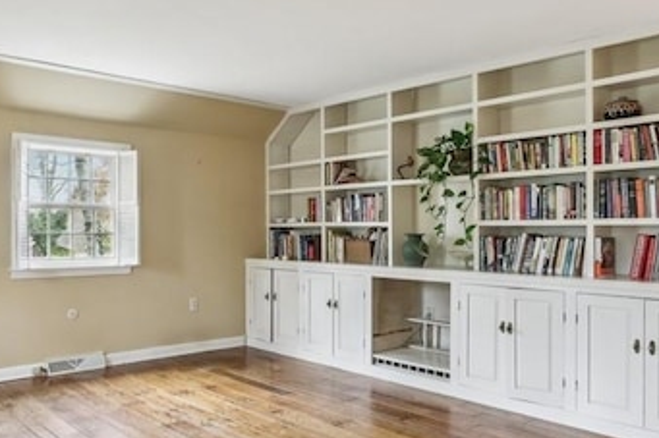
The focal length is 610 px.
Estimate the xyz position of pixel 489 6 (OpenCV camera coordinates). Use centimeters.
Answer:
(83, -111, 331)

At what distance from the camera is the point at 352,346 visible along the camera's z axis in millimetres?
4946

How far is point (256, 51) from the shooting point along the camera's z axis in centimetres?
400

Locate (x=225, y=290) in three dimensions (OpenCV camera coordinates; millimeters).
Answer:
(-1029, 702, 5875)

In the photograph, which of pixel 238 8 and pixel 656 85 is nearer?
pixel 238 8

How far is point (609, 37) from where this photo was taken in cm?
379

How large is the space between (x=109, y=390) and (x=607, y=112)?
3.77 m

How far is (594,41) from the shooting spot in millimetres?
3845

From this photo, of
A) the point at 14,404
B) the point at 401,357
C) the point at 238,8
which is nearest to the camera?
the point at 238,8

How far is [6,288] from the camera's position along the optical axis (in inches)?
177

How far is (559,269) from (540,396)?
81cm

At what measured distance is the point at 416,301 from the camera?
5.20m

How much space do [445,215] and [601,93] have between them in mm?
1427

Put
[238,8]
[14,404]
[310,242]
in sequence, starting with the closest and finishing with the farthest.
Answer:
1. [238,8]
2. [14,404]
3. [310,242]

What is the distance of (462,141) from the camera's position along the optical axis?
448 centimetres

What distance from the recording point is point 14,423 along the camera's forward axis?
345 cm

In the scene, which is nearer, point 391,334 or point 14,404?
point 14,404

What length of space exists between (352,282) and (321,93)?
1671mm

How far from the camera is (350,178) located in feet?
18.0

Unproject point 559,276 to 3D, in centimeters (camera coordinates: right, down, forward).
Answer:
(140, 36, 387)

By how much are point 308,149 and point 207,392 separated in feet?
9.44

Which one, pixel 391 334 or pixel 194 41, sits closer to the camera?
pixel 194 41

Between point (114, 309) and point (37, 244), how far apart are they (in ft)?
2.79
